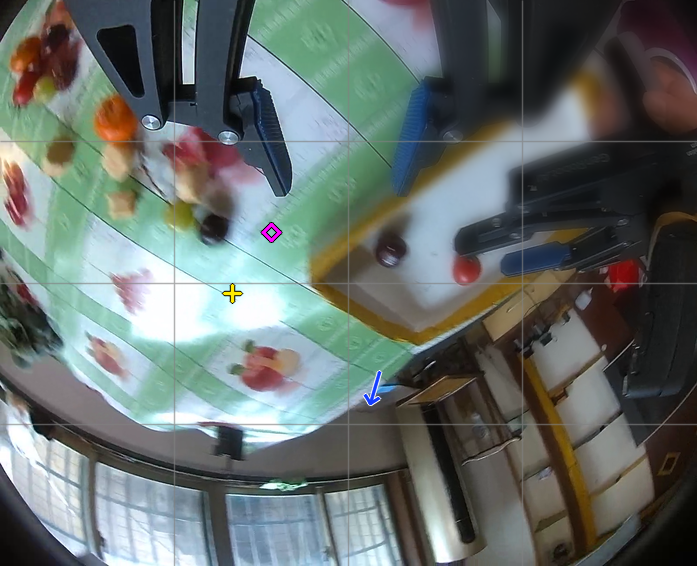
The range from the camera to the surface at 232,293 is 0.25 m.
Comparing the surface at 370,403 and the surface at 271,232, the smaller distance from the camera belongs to the surface at 271,232.
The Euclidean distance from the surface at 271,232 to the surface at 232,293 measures 0.08 m.
